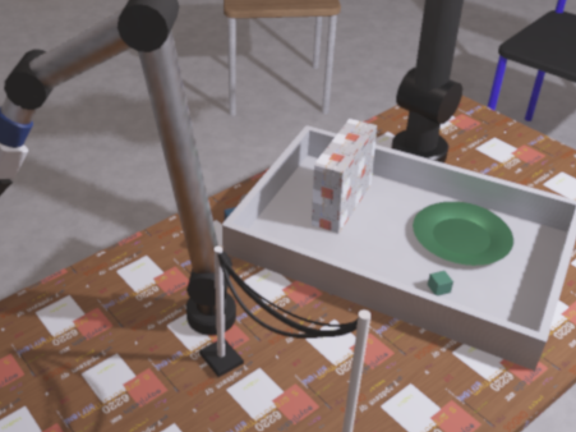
<question>How far from the camera would you say the block at <439, 283> is?</question>
<answer>1.39 metres</answer>
<question>distance from camera to the plate at <462, 233>?</question>
<answer>1.54 metres</answer>
<question>Give me the direct distance from the block at <439, 283> to the spot at pixel <533, 324>.</question>
<answer>0.17 metres</answer>
<question>Which is nearer in depth, the spot at pixel <328, 124> or the box at <342, 175>?</question>
<answer>The box at <342, 175></answer>
<question>Is the spot at pixel <286, 179> at less than 2 metres from the camera? Reply YES or NO.</question>
<answer>YES</answer>
<question>Tell me the distance from the viewpoint to the spot at pixel <419, 318>.</question>
<answer>1.34 metres</answer>
<question>what depth is the spot at pixel <355, 161> at</question>
<answer>1.49 metres</answer>
